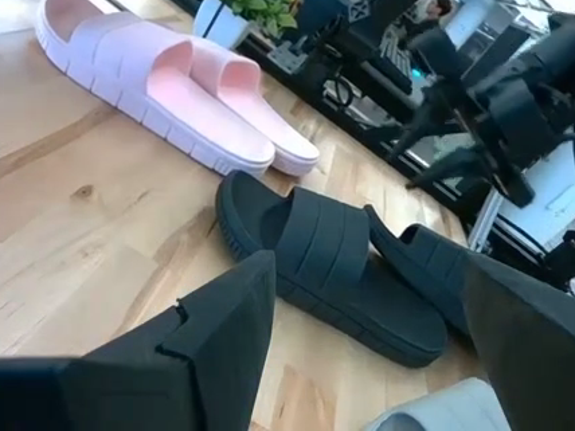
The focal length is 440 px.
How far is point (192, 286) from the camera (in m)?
0.299
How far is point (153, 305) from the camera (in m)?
0.269
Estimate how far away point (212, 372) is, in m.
0.065
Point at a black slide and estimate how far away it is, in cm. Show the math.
Location: (336, 282)
Edges: (306, 312), (363, 212)
Size in the image = sqrt((363 - 306)**2 + (312 - 212)**2) = 115 px
Physical size ~ 9.4 cm
Depth = focal length * physical size / size in the image = 440 * 9.4 / 115 = 36.0 cm
